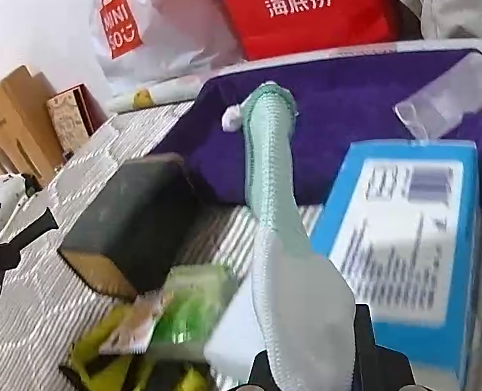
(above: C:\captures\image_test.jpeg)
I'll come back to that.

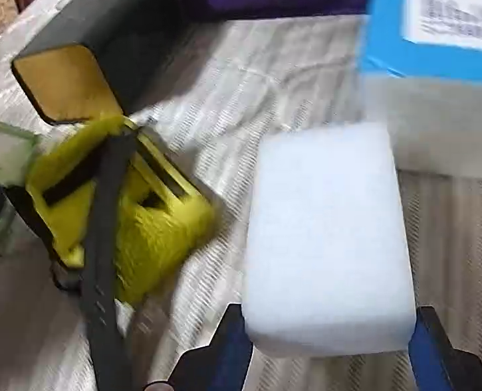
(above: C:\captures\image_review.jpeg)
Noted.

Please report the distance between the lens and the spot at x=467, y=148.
Approximately 15.1cm.
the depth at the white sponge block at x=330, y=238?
Approximately 11.6cm.
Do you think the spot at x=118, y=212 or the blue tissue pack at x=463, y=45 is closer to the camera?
The blue tissue pack at x=463, y=45.
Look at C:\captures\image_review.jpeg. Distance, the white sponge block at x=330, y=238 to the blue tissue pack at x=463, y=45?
Approximately 9.6cm.
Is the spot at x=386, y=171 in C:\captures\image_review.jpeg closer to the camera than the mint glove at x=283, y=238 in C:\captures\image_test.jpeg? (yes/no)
No.
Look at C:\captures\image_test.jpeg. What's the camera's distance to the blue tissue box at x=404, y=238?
Approximately 19.8cm.
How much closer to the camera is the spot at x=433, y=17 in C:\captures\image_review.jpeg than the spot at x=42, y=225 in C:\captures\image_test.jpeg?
14.6cm.
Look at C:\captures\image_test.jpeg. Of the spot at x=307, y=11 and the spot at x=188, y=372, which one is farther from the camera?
The spot at x=307, y=11.
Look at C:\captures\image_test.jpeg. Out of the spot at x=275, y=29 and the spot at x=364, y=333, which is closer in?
The spot at x=364, y=333.
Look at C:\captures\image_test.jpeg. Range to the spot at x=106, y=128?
Approximately 69.8cm.
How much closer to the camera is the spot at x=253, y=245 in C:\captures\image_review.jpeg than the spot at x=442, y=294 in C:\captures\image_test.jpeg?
4.0cm.
